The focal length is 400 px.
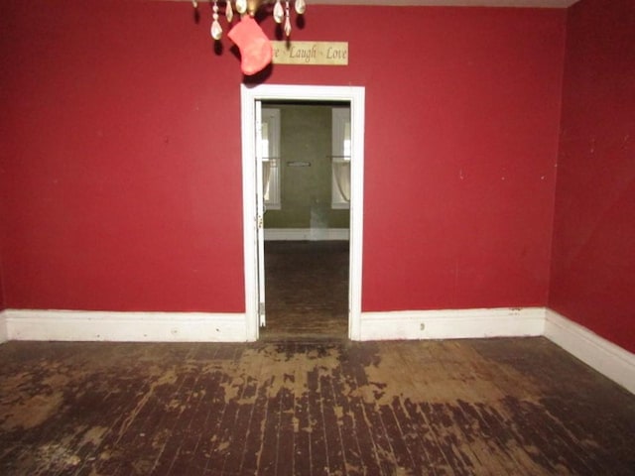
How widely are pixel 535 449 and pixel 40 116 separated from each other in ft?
13.1

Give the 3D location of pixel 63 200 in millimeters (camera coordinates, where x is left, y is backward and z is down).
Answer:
(2031, -3221, -297)

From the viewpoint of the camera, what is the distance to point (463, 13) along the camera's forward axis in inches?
124

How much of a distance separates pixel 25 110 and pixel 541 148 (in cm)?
411

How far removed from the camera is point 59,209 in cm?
323

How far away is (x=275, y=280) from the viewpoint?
5.42m

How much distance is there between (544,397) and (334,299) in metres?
2.35

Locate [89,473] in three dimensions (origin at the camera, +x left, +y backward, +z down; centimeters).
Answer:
(106, -187, 109)

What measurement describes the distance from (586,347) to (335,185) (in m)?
6.11

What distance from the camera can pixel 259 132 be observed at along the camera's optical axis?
130 inches

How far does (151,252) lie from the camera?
3.28m

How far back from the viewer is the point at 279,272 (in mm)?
5855

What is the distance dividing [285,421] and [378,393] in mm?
653

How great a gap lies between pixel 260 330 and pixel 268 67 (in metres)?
2.18

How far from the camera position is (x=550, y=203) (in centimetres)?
338

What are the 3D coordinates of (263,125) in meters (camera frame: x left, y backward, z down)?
(1.10, -8.24, -2.30)

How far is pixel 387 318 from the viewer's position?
134 inches

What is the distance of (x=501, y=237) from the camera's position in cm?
338
